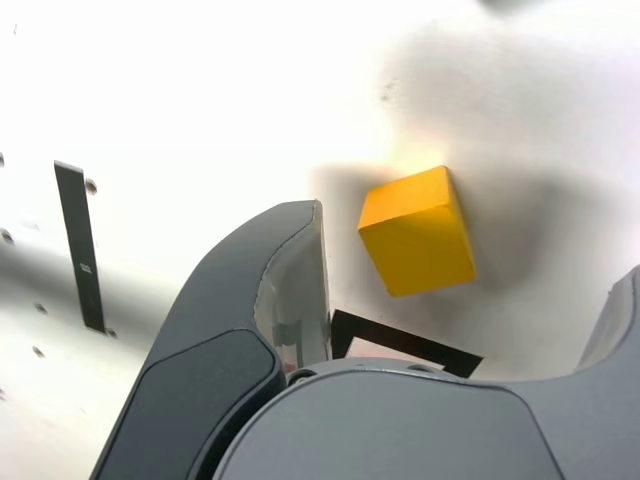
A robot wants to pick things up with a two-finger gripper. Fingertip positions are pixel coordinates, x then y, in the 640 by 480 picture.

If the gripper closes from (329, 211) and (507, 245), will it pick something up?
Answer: Yes

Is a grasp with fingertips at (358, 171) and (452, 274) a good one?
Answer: Yes

